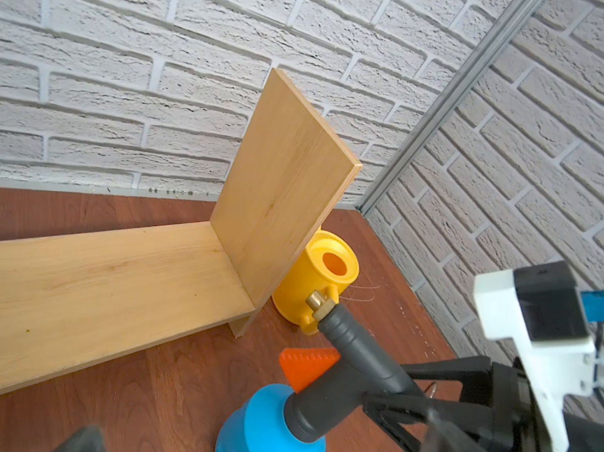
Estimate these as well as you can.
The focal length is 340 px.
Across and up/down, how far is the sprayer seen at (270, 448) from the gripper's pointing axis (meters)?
The gripper should go 0.004m right and 0.209m down.

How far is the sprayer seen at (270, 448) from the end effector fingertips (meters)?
I'd put it at 0.250m.

